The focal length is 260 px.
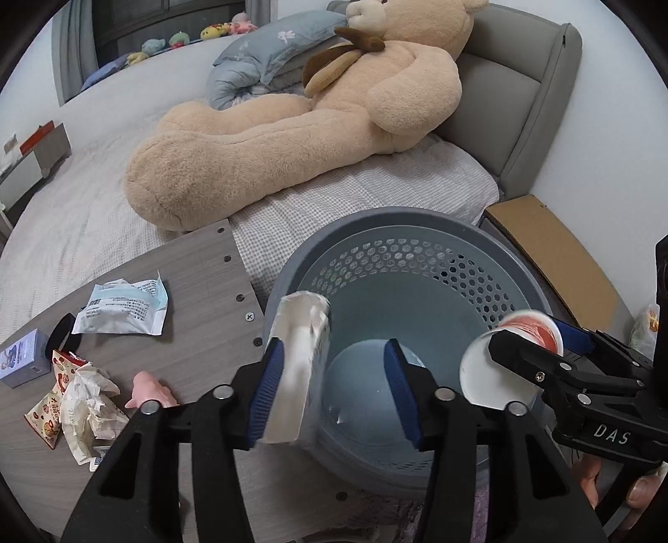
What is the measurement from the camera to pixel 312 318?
0.435 ft

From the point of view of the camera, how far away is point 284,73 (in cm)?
74.0

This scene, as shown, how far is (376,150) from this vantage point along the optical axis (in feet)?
1.75

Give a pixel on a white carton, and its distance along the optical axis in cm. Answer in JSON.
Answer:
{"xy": [299, 364], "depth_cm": 11.8}

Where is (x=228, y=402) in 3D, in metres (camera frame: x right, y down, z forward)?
(-0.033, 0.039, 0.070)

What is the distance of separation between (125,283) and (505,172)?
2.976 feet

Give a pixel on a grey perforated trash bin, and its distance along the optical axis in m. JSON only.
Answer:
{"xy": [418, 234], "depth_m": 0.272}

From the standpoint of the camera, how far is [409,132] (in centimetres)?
42.6

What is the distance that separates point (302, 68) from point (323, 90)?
0.40m

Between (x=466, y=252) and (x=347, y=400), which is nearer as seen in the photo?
(x=466, y=252)

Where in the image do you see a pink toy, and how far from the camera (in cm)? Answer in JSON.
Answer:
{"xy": [153, 389], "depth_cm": 13.3}

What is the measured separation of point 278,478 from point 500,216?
72.0cm

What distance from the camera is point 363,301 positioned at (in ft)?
1.10

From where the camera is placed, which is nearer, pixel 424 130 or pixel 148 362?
pixel 148 362

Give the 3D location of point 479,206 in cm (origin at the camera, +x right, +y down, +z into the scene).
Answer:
(37.7, -19.2, 57.1)

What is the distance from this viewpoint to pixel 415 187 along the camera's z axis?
1.746ft

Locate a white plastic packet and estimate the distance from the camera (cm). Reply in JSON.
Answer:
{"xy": [121, 305], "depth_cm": 16.3}

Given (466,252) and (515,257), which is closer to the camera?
(515,257)

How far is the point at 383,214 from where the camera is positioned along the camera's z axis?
252 mm

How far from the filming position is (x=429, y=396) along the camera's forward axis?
0.08m

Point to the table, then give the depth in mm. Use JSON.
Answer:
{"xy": [188, 267], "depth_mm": 232}

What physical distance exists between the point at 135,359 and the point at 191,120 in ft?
1.79

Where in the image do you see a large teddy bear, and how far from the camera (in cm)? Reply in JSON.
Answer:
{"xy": [292, 125], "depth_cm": 42.5}
